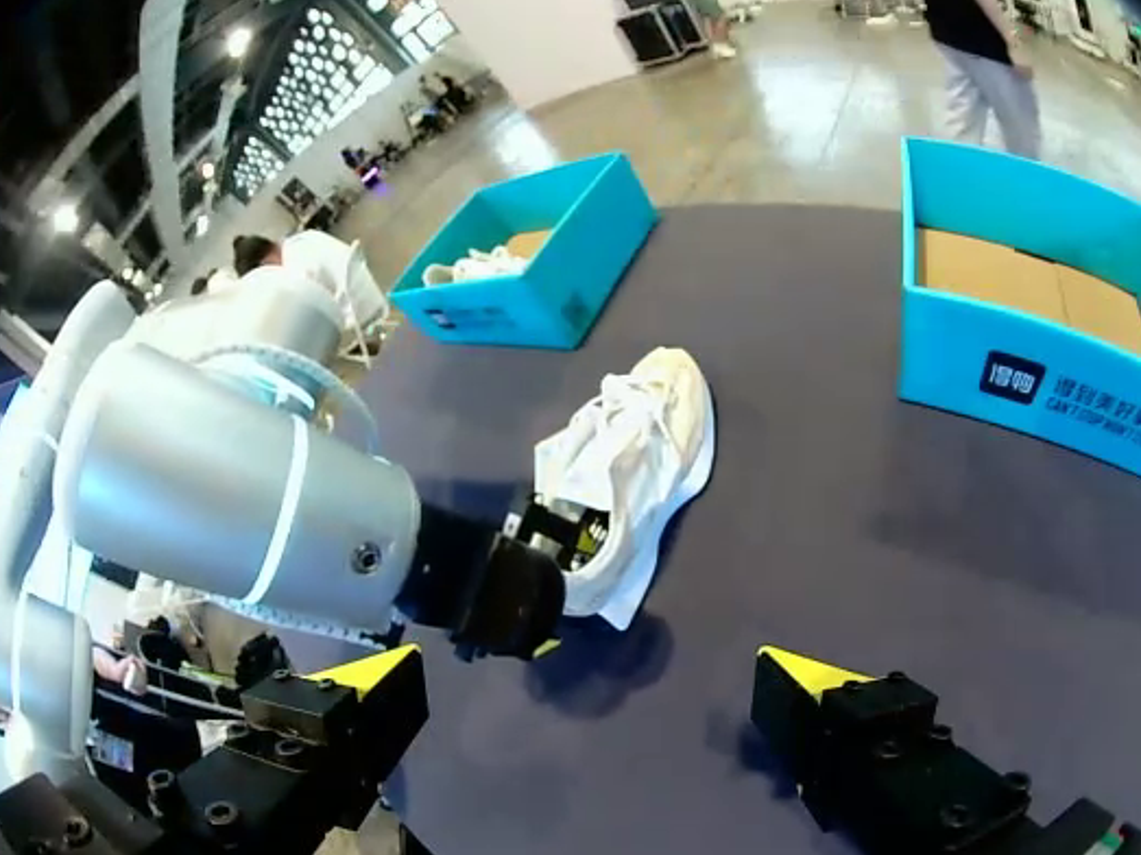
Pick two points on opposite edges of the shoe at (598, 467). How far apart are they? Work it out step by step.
Physical span ≈ 13.4 cm
Edge pixels: (546, 439), (678, 511)
Span in the image = √((678 - 546)² + (511 - 439)²) = 150 px
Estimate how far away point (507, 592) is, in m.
0.257
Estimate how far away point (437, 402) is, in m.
0.716
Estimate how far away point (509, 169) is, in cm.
343.3
